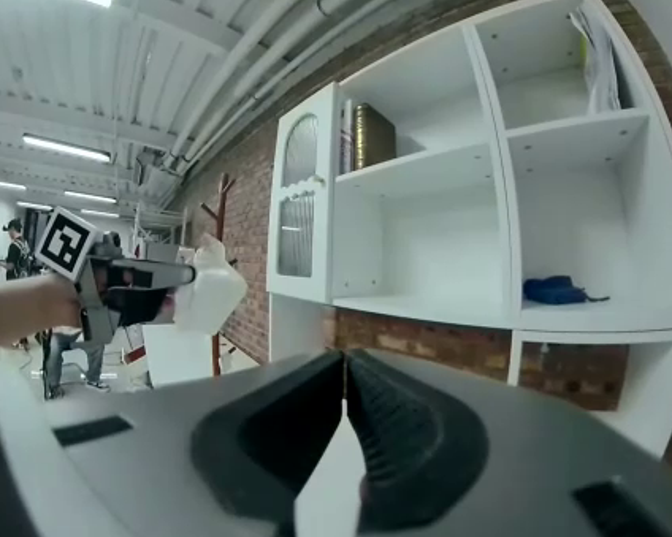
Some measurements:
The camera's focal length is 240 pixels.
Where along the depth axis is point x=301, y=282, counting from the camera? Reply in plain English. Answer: Approximately 0.66 m.
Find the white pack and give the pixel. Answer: x=216, y=290
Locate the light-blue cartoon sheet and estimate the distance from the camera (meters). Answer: I can't tell, because I don't see any light-blue cartoon sheet.
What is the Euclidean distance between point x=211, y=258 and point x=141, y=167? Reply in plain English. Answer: approx 3.97 m
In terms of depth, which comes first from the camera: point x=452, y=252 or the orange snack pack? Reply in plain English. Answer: No orange snack pack in view, so I can't say.
